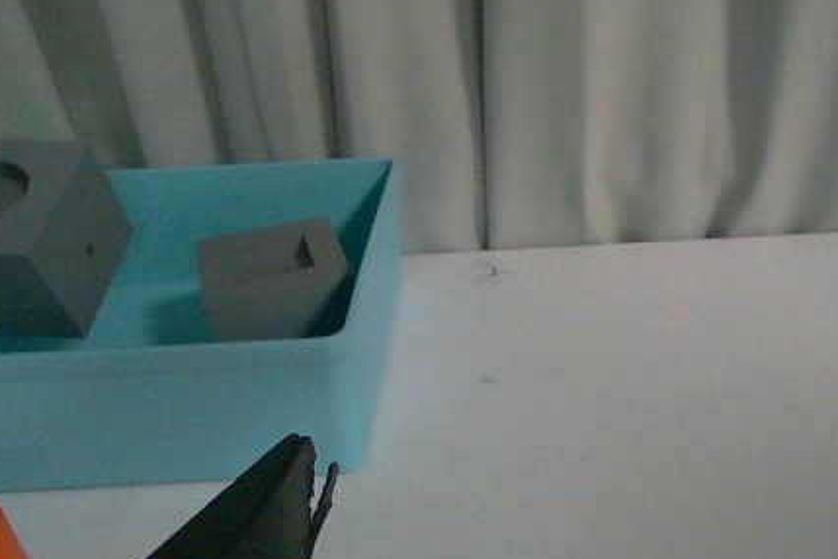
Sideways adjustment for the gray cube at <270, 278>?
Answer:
Left 0.171m.
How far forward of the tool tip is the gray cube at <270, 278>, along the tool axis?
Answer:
0.334m.
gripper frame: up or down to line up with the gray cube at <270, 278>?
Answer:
Down.
